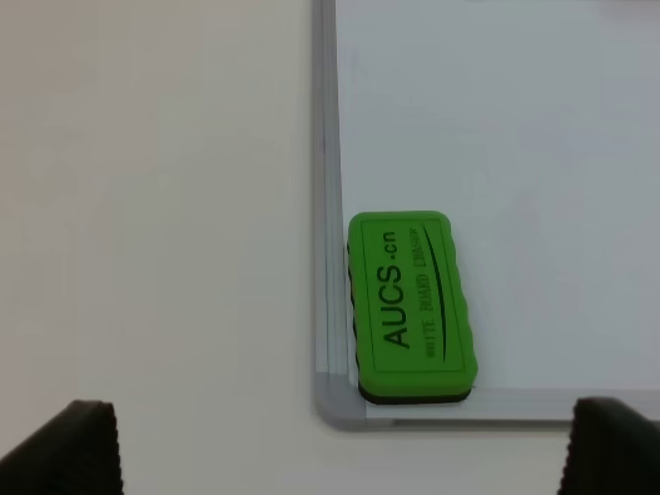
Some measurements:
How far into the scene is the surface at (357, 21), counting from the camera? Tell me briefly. The distance between the lens and the surface at (357, 21) is 54.7 cm.
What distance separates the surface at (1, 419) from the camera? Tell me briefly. The distance between the lens and the surface at (1, 419) is 36.1 cm.
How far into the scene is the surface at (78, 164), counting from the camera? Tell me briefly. The surface at (78, 164) is at a depth of 45.6 cm.
